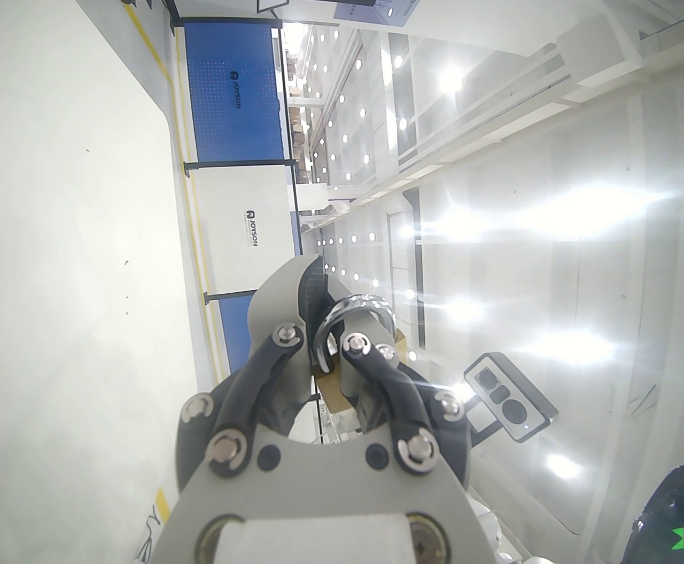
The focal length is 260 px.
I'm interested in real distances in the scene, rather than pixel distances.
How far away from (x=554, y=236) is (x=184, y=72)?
4.37 m

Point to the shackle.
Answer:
[355,306]

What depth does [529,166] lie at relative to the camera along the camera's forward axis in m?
3.00

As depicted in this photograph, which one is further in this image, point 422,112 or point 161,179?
point 422,112

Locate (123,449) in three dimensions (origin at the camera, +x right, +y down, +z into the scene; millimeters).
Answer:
(-237, 191, 271)

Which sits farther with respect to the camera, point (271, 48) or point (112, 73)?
point (271, 48)

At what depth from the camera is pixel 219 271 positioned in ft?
9.49

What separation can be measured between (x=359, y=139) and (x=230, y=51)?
460.5 centimetres

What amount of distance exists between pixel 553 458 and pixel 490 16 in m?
5.23

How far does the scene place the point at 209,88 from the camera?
2.52 metres

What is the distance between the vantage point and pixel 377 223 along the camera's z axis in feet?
21.56

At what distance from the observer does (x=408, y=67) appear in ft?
15.38

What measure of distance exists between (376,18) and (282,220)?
242.5cm

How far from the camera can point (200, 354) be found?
272.7cm

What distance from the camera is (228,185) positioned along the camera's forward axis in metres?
2.75

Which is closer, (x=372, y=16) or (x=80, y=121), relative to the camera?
(x=80, y=121)

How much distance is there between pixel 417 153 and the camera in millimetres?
4773

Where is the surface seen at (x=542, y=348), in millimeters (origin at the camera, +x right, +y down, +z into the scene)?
(2628, 833, 3076)
